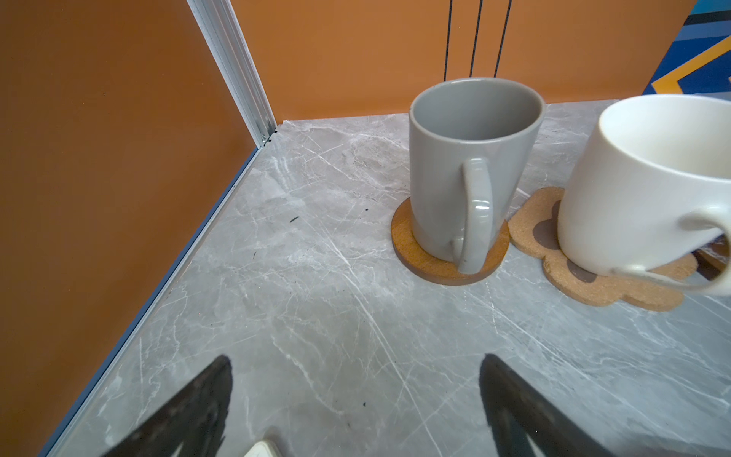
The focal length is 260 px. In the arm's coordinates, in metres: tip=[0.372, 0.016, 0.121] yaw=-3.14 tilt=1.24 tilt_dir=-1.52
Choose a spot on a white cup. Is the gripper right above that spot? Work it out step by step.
White cup: pixel (640, 189)
Going straight down, the gripper lands at: (376, 425)
Offset right in the image: about 0.158 m
Offset up in the image: about 0.080 m
Image right, in the arm's axes = (cos(yaw), sin(yaw)) = (cos(-3.14), sin(-3.14)) = (-1.000, -0.002)
Image up, in the arm's axes = (-sin(yaw), cos(yaw)) = (0.002, -1.000)
Move = offset right * image right + offset up * image up = 0.158 * (-1.000, -0.002) + 0.080 * (0.002, -1.000) = (-0.158, -0.080) m
Goal = tip + move = (0.372, 0.016) + (-0.158, -0.080) = (0.214, -0.064) m
Length of the move = sqrt((-0.158)^2 + (-0.080)^2) = 0.177 m
Lined up (within 0.02 m)? 0.177 >= 0.02, so no
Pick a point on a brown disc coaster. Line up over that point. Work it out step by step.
Brown disc coaster: pixel (407, 250)
Going straight down, the gripper lands at: (376, 425)
Offset right in the image: about 0.039 m
Offset up in the image: about 0.123 m
Image right, in the arm's axes = (cos(yaw), sin(yaw)) = (cos(-3.14), sin(-3.14)) = (-1.000, -0.002)
Image up, in the arm's axes = (-sin(yaw), cos(yaw)) = (0.002, -1.000)
Move = offset right * image right + offset up * image up = 0.039 * (-1.000, -0.002) + 0.123 * (0.002, -1.000) = (-0.039, -0.123) m
Goal = tip + move = (0.372, 0.016) + (-0.039, -0.123) = (0.333, -0.107) m
Length of the move = sqrt((-0.039)^2 + (-0.123)^2) = 0.129 m
Lined up before the move (within 0.02 m)? 0.129 >= 0.02, so no
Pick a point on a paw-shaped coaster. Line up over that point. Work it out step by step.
Paw-shaped coaster: pixel (617, 290)
Going straight down, the gripper lands at: (376, 425)
Offset right in the image: about 0.188 m
Offset up in the image: about 0.071 m
Image right, in the arm's axes = (cos(yaw), sin(yaw)) = (cos(-3.14), sin(-3.14)) = (-1.000, -0.002)
Image up, in the arm's axes = (-sin(yaw), cos(yaw)) = (0.002, -1.000)
Move = offset right * image right + offset up * image up = 0.188 * (-1.000, -0.002) + 0.071 * (0.002, -1.000) = (-0.188, -0.071) m
Goal = tip + move = (0.372, 0.016) + (-0.188, -0.071) = (0.184, -0.055) m
Length of the move = sqrt((-0.188)^2 + (-0.071)^2) = 0.201 m
Lined up before the move (within 0.02 m)? 0.201 >= 0.02, so no
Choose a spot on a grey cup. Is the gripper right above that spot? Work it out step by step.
Grey cup: pixel (470, 158)
Going straight down, the gripper lands at: (376, 425)
Offset right in the image: about 0.070 m
Offset up in the image: about 0.098 m
Image right, in the arm's axes = (cos(yaw), sin(yaw)) = (cos(-3.14), sin(-3.14)) = (-1.000, -0.002)
Image up, in the arm's axes = (-sin(yaw), cos(yaw)) = (0.002, -1.000)
Move = offset right * image right + offset up * image up = 0.070 * (-1.000, -0.002) + 0.098 * (0.002, -1.000) = (-0.070, -0.098) m
Goal = tip + move = (0.372, 0.016) + (-0.070, -0.098) = (0.302, -0.082) m
Length of the move = sqrt((-0.070)^2 + (-0.098)^2) = 0.120 m
Lined up (within 0.02 m)? 0.120 >= 0.02, so no
